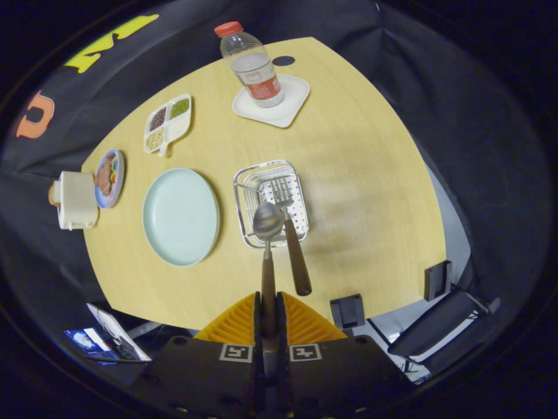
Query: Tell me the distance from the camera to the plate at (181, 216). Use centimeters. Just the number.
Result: 34.1
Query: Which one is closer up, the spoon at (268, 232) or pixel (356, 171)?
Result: spoon at (268, 232)
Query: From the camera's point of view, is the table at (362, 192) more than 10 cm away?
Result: Yes
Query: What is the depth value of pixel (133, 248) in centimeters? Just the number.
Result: 37.9
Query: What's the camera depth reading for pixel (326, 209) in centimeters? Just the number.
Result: 28.6
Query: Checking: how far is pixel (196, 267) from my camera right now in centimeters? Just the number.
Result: 33.5
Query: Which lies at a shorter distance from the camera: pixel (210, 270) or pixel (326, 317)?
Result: pixel (326, 317)
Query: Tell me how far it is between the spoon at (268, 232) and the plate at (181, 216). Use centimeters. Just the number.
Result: 24.8
